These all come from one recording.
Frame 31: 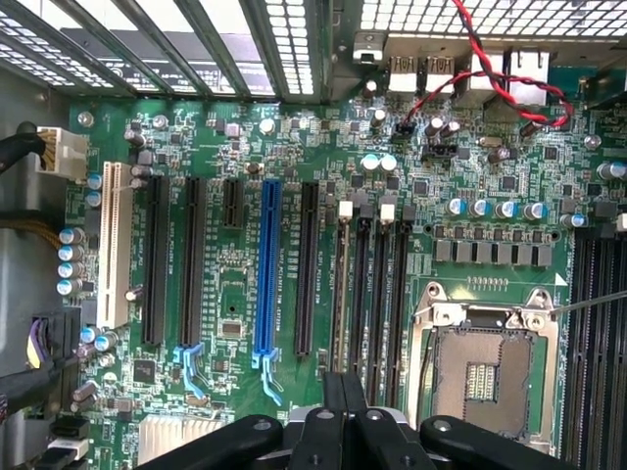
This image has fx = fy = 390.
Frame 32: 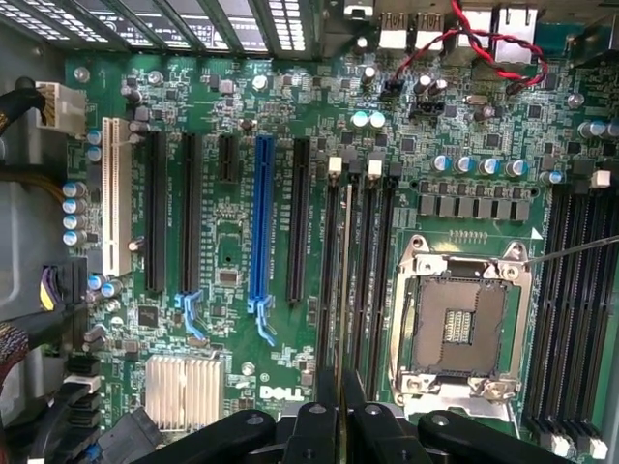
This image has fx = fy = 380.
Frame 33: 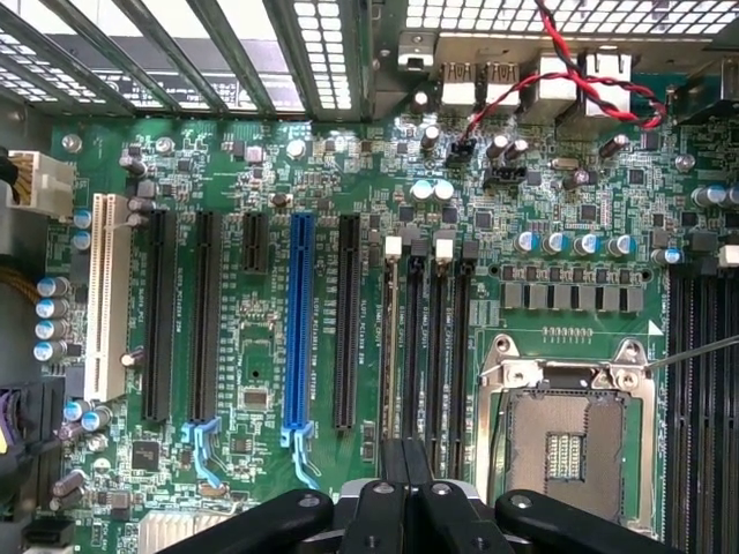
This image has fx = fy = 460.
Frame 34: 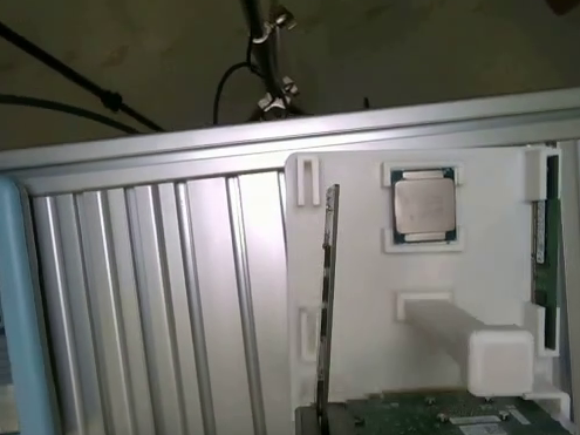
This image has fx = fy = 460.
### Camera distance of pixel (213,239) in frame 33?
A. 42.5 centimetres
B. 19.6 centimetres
B

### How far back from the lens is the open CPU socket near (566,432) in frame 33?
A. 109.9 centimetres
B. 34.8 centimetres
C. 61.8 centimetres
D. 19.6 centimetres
D

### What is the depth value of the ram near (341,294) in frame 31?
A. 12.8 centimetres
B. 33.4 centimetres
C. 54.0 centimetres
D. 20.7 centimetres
D

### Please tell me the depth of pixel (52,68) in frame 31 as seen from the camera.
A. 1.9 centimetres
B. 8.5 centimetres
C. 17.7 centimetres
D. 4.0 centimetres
C

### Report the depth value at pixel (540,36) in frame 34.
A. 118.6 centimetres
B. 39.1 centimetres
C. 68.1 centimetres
A

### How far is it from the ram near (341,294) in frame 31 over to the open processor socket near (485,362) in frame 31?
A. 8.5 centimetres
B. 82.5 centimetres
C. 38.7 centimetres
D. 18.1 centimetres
A

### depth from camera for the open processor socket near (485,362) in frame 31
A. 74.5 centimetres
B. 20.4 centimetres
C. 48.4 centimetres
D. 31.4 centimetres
B

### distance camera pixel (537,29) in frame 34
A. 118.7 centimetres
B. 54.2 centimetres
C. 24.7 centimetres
A

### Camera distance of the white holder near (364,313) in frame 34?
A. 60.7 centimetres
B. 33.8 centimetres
B

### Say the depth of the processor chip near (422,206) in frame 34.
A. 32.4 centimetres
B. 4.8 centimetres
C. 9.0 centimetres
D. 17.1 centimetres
A

